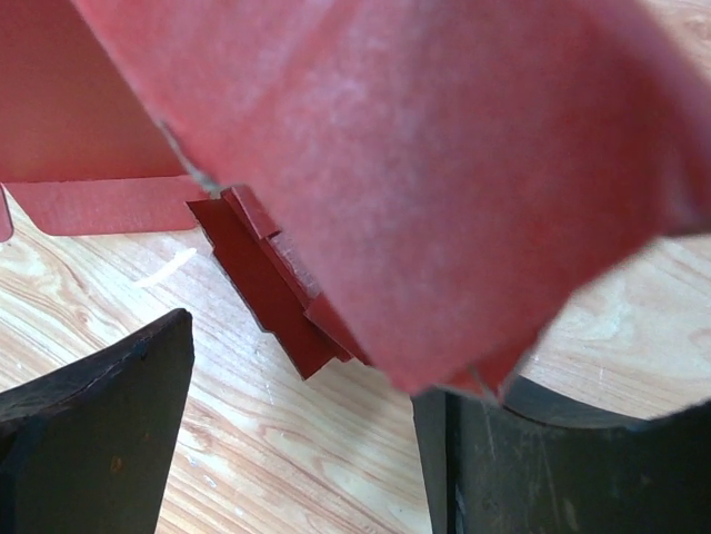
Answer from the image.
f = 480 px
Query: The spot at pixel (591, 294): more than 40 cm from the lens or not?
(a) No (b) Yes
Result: (a) No
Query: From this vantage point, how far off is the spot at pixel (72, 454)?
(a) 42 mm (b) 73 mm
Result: (b) 73 mm
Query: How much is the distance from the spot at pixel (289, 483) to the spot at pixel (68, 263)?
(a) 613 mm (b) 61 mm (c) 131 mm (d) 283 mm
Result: (c) 131 mm
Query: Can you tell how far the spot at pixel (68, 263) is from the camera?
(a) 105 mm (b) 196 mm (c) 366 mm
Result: (b) 196 mm
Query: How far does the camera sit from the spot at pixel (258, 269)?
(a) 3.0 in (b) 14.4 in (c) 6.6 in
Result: (c) 6.6 in
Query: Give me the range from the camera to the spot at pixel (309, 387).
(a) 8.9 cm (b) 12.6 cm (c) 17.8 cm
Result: (c) 17.8 cm
